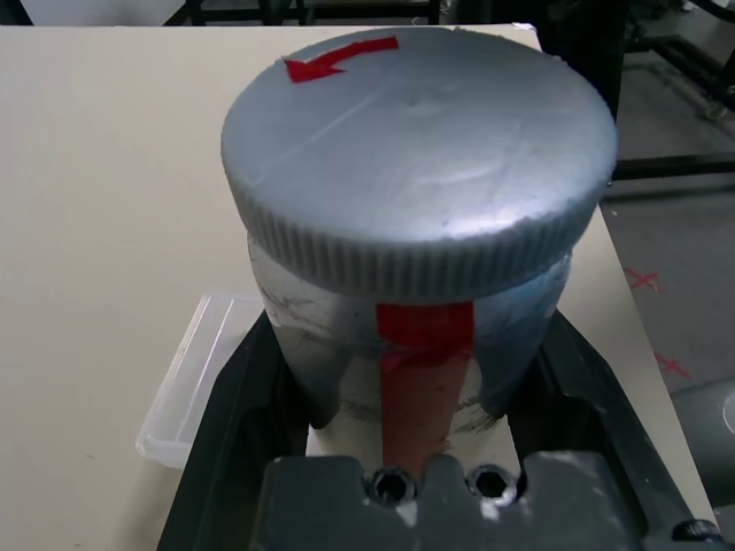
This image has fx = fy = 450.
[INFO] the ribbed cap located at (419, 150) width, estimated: 5.1 centimetres
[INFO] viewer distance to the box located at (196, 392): 23.3 centimetres
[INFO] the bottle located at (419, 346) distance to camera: 6.4 centimetres
